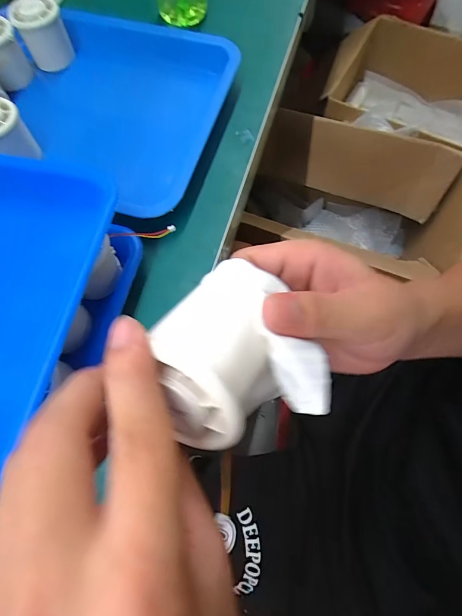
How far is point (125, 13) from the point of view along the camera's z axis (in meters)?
0.563

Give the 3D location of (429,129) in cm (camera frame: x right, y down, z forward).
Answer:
(60.5, -54.9, 103.4)

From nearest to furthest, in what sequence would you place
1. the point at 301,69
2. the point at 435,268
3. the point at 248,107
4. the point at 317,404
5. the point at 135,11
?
the point at 317,404 < the point at 248,107 < the point at 135,11 < the point at 435,268 < the point at 301,69

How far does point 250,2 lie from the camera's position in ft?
2.462

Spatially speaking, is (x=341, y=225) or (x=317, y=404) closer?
(x=317, y=404)

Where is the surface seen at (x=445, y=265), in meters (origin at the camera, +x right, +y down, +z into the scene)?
(0.503, -0.101, 0.803)

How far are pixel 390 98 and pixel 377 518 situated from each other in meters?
1.137

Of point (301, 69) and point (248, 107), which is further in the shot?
point (301, 69)

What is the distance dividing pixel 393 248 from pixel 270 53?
677mm

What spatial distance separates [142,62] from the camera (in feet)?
1.358

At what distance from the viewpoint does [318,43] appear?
3.433 feet

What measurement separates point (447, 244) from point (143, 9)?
2.598ft

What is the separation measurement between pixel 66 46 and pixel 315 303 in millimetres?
471

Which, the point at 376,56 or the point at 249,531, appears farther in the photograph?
the point at 376,56

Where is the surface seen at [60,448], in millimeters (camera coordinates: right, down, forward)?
(-51, 42, 99)

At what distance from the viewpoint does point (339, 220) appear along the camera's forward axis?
1.011 metres

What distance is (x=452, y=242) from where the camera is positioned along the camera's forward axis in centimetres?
80.0

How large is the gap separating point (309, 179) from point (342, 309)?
0.799 metres

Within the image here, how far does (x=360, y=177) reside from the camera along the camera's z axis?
2.708 ft

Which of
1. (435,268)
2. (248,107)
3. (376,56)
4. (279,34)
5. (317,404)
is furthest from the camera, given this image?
(376,56)

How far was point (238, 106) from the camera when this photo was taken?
38.7cm

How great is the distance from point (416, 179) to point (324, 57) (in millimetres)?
631

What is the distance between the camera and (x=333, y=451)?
36.0 cm
